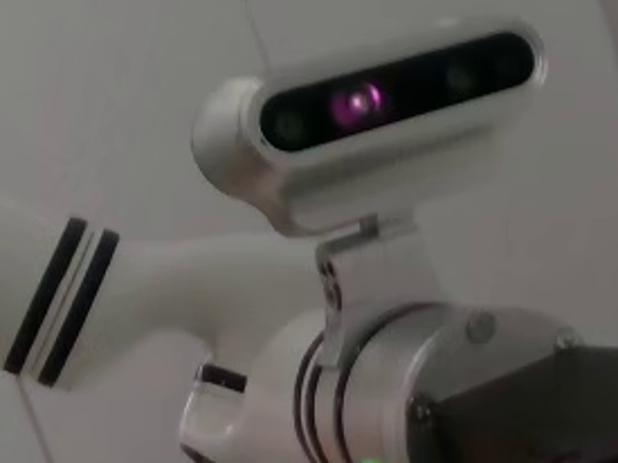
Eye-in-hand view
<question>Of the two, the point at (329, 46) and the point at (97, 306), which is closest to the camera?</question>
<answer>the point at (97, 306)</answer>
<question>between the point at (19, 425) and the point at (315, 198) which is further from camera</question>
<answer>the point at (19, 425)</answer>
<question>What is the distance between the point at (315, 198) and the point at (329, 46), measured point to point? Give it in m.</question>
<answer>1.04 m</answer>
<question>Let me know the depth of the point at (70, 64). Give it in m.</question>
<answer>1.39 m</answer>
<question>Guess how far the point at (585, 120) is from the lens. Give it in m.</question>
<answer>1.38 m</answer>
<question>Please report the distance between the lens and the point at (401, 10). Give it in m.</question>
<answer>1.36 m</answer>
